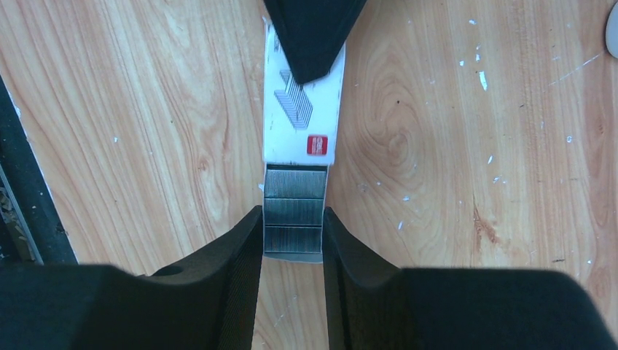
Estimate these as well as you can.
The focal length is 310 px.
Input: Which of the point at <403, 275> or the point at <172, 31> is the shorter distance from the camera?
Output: point at <403, 275>
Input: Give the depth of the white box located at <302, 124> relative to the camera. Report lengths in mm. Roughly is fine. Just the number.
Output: 128
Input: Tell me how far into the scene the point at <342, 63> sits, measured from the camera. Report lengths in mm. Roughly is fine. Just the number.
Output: 122
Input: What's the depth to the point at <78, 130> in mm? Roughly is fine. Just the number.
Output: 142
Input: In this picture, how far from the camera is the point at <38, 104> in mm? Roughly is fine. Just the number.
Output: 139
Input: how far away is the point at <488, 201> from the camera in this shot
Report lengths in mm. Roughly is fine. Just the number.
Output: 158
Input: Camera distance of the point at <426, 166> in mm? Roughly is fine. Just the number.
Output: 153
